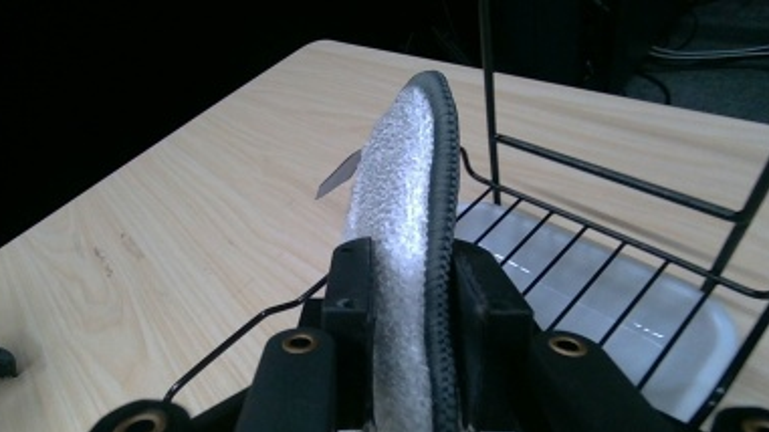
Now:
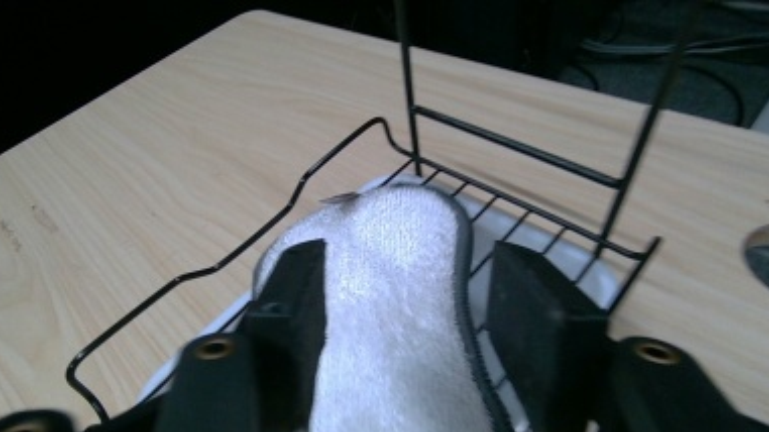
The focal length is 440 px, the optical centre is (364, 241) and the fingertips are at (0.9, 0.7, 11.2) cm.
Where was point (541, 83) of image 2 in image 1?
[624, 102]
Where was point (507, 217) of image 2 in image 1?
[600, 249]
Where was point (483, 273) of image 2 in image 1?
[577, 310]
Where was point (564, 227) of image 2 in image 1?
[666, 260]
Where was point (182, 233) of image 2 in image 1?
[259, 261]
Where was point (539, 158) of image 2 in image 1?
[637, 187]
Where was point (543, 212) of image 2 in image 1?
[641, 244]
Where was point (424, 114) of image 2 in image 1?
[506, 142]
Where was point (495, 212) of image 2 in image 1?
[587, 244]
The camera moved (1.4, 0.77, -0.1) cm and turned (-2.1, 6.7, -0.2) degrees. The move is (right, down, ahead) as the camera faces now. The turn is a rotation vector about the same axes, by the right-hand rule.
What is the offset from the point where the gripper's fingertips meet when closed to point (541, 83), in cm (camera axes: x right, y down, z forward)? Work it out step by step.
Same point in image 1: (624, 102)
Lens distortion: small
Without the rotation = (624, 102) rotated by (2.1, -6.7, 0.2) degrees = (562, 94)
Shift in x = 562 - 541 = 21 px
Pixels from centre = 562 - 364 = 198 px
Depth = (focal length * move right - pixels from centre * move ahead) / shift = (440 * 1.4 - 198 * (-0.1)) / 21 = (616 - (-19.8)) / 21 = 635.8 / 21 = 30.3 cm
Right of the camera ≈ 12.3 cm
Down from the camera ≈ -11.0 cm
From the fingertips = (right, down, depth) - fingertips = (12.3, -11.0, 30.3) - (0.9, 0.7, 11.2) = (11.4, -11.7, 19.1) cm
Between the fingers? no
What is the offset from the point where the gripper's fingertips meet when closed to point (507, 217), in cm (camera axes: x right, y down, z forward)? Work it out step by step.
Same point in image 1: (600, 249)
Lens distortion: small
Without the rotation = (600, 249) rotated by (2.1, -6.7, 0.2) degrees = (537, 234)
Shift in x = 537 - 507 = 30 px
Pixels from centre = 537 - 364 = 173 px
Depth = (focal length * move right - pixels from centre * move ahead) / shift = (440 * 1.4 - 173 * (-0.1)) / 30 = (616 - (-17.3)) / 30 = 633.3 / 30 = 21.1 cm
Right of the camera = (x - centre x) * depth / focal length = (507 - 364) * 21.1 / 440 = 6.9 cm
Down from the camera = (y - centre y) * depth / focal length = (217 - 241) * 21.1 / 440 = -1.2 cm
From the fingertips = (right, down, depth) - fingertips = (6.9, -1.2, 21.1) - (0.9, 0.7, 11.2) = (6.0, -1.9, 9.9) cm
Between the fingers? no
